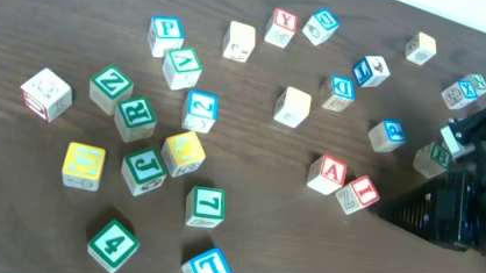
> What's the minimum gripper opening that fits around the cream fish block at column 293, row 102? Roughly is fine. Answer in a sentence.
The cream fish block at column 293, row 102 is roughly 36 millimetres across.
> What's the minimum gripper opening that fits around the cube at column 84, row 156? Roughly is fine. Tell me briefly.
The cube at column 84, row 156 is roughly 31 millimetres across.
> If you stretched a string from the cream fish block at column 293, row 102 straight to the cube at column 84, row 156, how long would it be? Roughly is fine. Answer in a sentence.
The estimated distance from the cube at column 84, row 156 to the cream fish block at column 293, row 102 is 230 millimetres.
